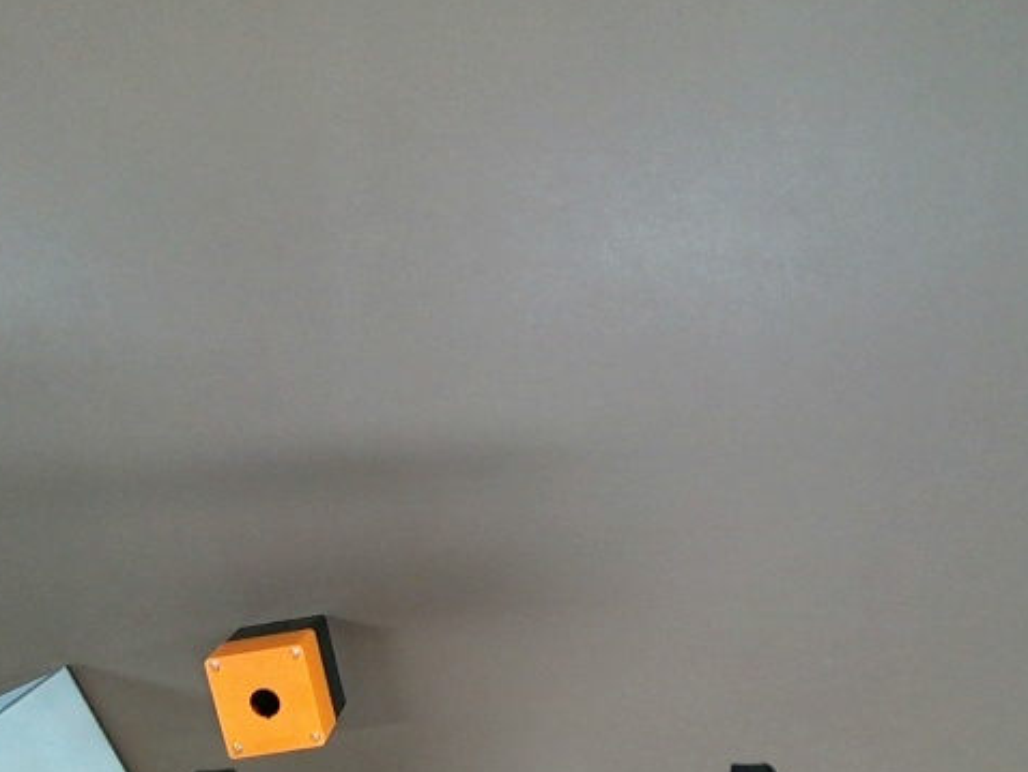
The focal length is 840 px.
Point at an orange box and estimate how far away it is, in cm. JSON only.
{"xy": [274, 676], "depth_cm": 59.0}
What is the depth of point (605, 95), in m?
0.57
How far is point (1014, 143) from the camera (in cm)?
56.7
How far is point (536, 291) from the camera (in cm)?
59.6
